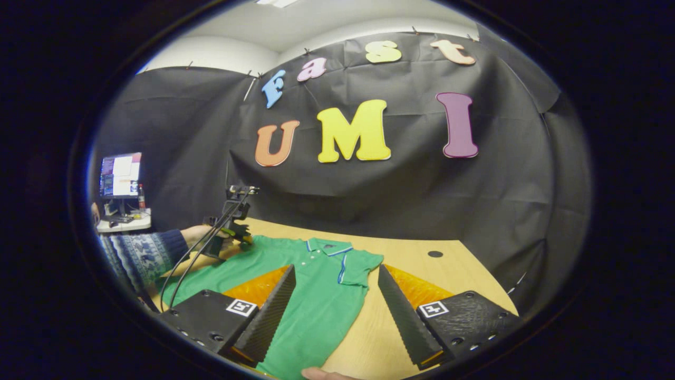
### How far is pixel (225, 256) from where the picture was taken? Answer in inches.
17.3

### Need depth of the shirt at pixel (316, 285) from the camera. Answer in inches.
13.9

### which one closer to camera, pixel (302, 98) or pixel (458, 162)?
pixel (458, 162)

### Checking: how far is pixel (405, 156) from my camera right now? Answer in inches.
23.7

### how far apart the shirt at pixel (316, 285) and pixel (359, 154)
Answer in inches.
22.6

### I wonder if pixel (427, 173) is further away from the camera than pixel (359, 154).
no

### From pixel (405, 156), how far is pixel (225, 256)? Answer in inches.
30.6

